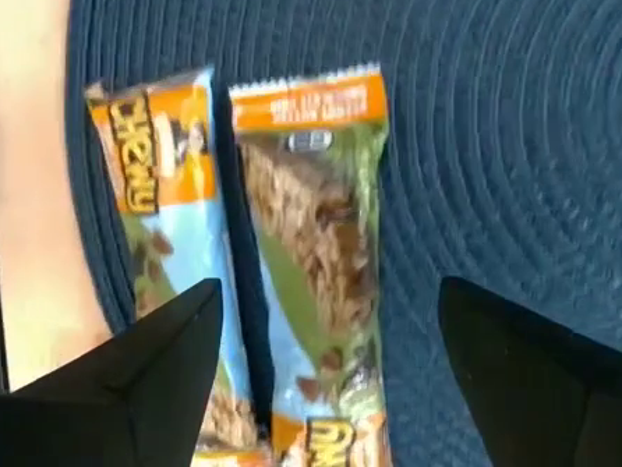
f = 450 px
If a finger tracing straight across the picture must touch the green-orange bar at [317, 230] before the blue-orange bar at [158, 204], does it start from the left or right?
right
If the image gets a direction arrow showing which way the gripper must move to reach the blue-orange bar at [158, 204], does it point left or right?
left
